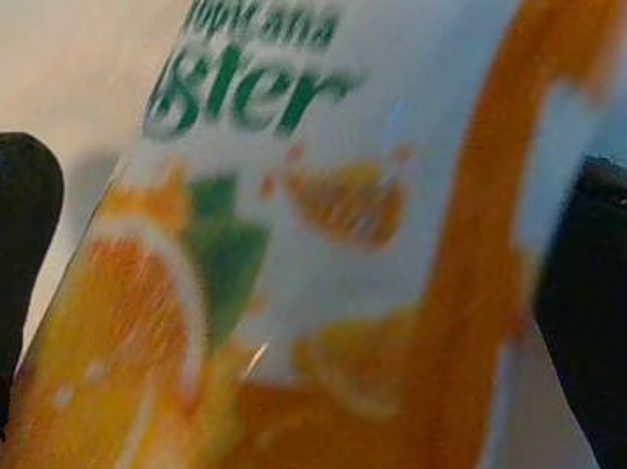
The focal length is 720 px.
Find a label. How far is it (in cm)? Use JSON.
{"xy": [359, 141], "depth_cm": 7.0}
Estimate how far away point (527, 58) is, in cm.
7.2
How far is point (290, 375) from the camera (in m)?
0.067
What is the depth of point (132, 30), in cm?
13.1
